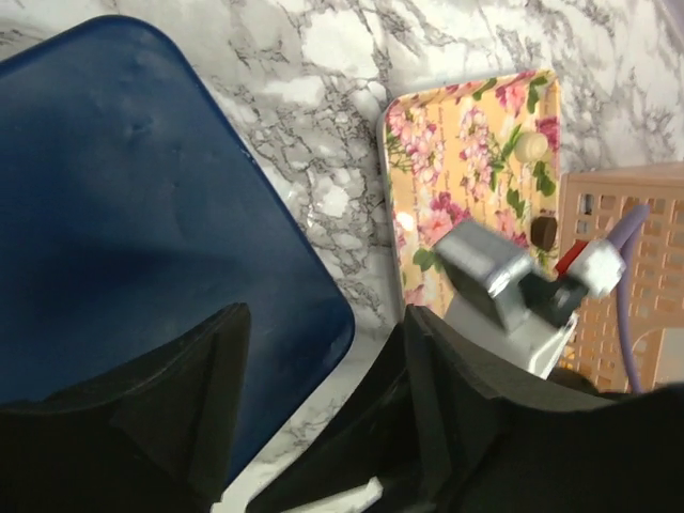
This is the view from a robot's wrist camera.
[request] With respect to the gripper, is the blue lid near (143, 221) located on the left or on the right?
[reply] left
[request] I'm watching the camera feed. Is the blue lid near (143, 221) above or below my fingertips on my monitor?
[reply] The blue lid near (143, 221) appears above the fingertips in the photo.
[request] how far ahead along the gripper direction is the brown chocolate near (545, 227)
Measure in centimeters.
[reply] I'd say 20.8 centimeters.
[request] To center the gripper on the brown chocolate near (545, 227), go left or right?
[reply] My answer: right.
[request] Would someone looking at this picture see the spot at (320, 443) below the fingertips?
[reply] Yes.
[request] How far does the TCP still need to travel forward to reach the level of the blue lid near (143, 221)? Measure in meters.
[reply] 0.032 meters or so.
